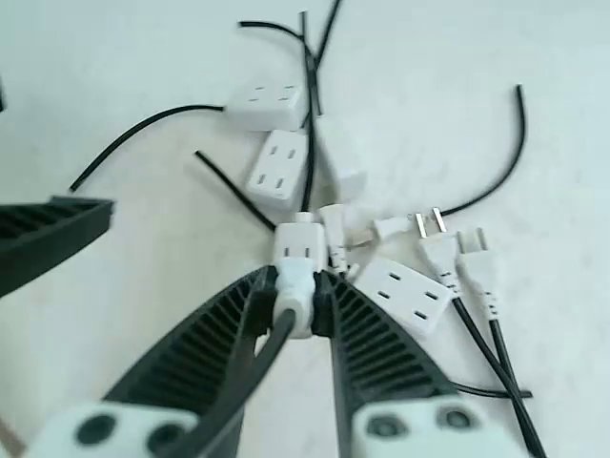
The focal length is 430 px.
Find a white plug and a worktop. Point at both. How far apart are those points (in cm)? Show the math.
White plug: at (293, 298), depth ≈ 11.8 cm
Worktop: at (115, 57), depth ≈ 33.3 cm
Offset in the image plane ≈ 21.1 cm
Depth offset = 33.3 - 11.8 = 21.5 cm
Straight-line distance = √(offset in the image plane² + depth offset²) = √(21.1² + 21.5²) = 30.1 cm
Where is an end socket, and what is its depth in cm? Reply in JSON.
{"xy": [296, 239], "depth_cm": 24.5}
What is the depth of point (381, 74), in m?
0.309
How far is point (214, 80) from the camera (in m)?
0.318
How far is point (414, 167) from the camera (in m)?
0.280
